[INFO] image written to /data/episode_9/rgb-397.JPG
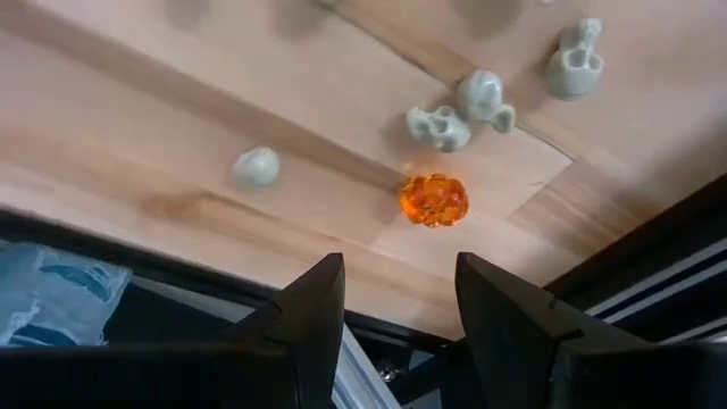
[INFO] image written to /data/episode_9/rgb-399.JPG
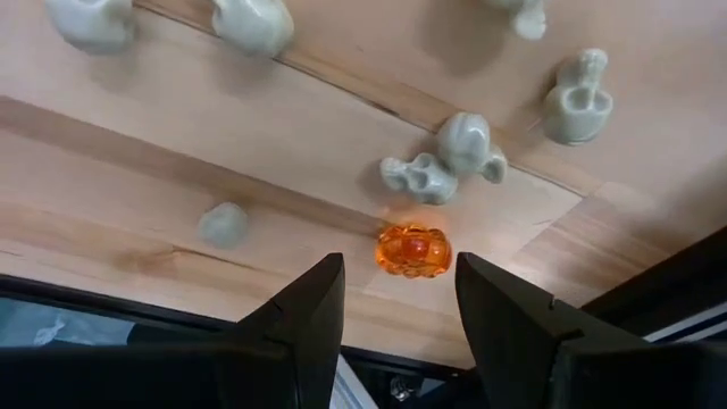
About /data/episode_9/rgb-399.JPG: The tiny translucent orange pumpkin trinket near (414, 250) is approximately 2.3 centimetres in width.
